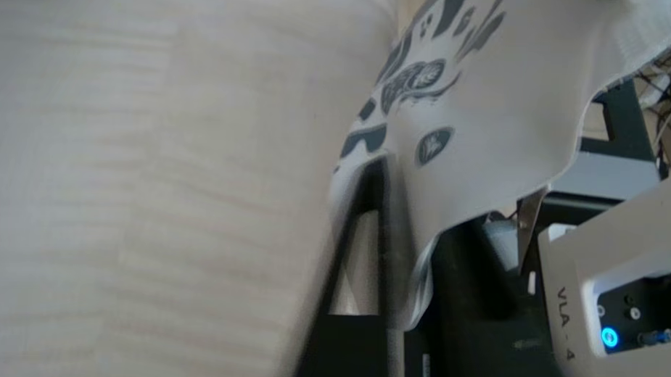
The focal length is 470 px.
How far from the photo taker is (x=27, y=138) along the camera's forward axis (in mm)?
211

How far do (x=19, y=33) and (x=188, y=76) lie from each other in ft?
0.256

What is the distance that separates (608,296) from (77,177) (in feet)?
1.485

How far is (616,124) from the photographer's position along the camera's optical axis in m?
0.520

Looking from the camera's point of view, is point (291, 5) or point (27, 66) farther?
point (291, 5)

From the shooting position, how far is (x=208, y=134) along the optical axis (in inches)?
9.09

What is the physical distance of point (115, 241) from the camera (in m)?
0.201

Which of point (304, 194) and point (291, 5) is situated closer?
point (304, 194)

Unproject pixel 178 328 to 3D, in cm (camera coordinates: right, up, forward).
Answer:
(-6.3, -5.7, 19.5)

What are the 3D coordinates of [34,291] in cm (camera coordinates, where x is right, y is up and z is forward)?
(-11.7, -4.0, 19.0)

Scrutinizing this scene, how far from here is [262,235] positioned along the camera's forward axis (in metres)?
0.215

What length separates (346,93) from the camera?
262mm

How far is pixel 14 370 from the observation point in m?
0.180

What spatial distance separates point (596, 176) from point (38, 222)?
0.480 m

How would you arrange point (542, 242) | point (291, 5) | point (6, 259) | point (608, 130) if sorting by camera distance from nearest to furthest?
point (6, 259) → point (291, 5) → point (542, 242) → point (608, 130)

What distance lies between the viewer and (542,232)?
0.454m

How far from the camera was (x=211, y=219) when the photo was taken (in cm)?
21.3

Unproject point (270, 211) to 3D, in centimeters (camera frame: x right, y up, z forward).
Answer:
(-3.0, -1.1, 22.1)

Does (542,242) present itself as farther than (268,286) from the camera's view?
Yes

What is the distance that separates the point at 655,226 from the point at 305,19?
27.4 cm

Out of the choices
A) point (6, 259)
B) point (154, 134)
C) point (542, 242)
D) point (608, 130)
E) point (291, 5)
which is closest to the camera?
point (6, 259)

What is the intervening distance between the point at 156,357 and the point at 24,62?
14.9 cm

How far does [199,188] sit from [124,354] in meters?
0.074
